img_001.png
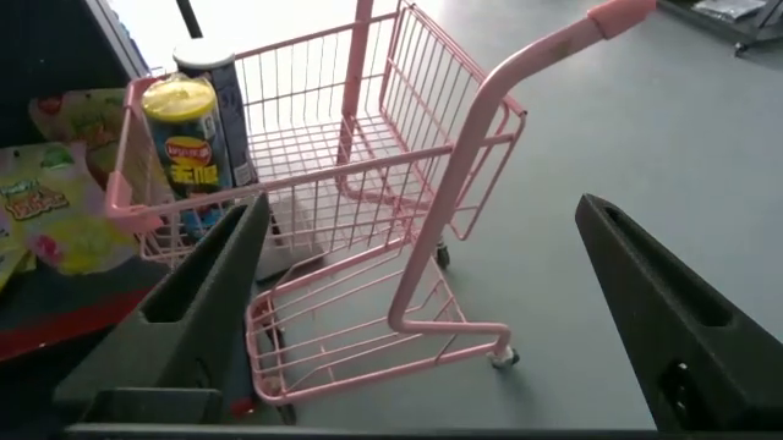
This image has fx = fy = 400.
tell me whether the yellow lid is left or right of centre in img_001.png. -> left
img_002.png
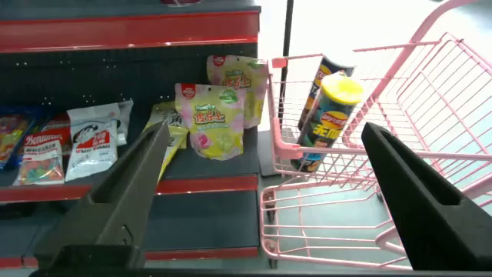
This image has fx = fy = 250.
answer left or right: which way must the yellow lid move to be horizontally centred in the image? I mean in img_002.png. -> left
